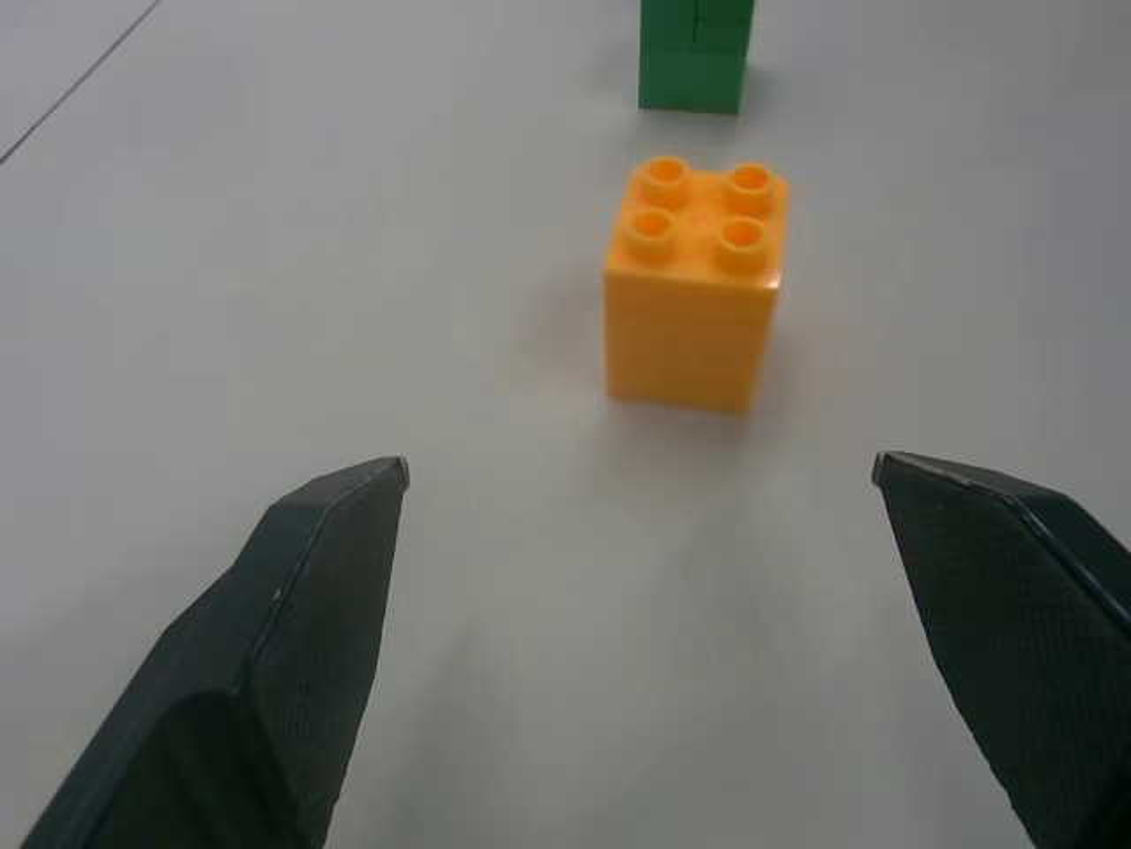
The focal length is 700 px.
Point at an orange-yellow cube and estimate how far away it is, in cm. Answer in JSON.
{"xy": [693, 282], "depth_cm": 12.3}
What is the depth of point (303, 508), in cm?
7.3
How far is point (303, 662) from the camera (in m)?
0.064
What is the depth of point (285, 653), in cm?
6.1
